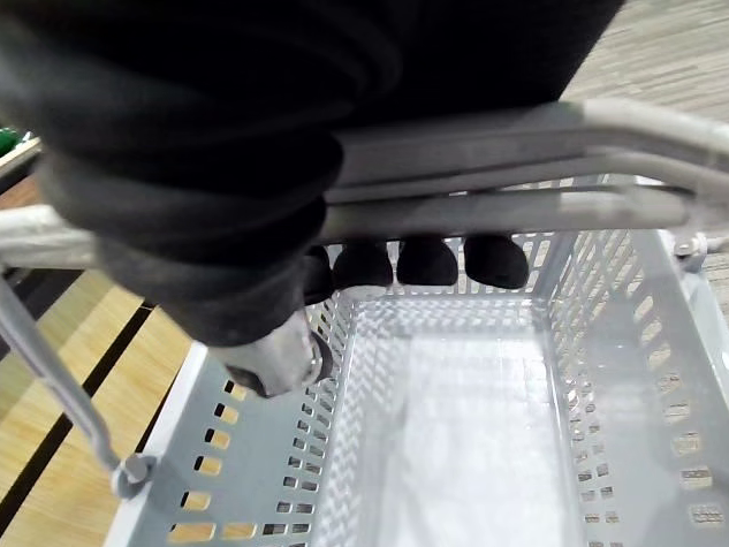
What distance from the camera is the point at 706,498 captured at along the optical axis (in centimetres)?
13.4

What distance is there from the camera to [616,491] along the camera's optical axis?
0.210 m

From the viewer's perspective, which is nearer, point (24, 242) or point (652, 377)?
point (24, 242)

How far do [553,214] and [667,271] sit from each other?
145 millimetres

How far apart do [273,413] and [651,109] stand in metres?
0.249

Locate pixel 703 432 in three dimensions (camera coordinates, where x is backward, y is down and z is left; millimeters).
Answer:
(-141, 66, -140)

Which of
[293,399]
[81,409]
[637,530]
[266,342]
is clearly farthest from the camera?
[293,399]

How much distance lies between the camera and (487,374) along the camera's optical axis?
33.7cm

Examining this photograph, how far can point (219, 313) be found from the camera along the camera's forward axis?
6.1cm

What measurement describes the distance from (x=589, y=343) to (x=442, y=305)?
152 millimetres

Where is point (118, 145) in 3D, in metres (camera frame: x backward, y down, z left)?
(-0.043, -0.016, 0.031)

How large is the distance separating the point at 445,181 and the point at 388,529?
307 mm

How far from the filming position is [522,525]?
264 millimetres

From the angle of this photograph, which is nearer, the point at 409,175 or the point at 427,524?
the point at 409,175

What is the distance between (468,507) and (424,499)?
0.116 ft

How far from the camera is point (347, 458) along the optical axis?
1.032 ft

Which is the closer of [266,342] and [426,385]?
[266,342]

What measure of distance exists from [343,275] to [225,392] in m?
0.139

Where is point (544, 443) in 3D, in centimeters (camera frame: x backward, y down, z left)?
(-29.4, 14.6, -15.3)

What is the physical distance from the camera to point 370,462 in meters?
0.311

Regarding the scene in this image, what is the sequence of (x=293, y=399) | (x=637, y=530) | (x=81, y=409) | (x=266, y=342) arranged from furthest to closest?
(x=293, y=399) > (x=637, y=530) > (x=81, y=409) > (x=266, y=342)

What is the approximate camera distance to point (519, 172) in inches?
2.88

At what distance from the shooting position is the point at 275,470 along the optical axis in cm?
23.8
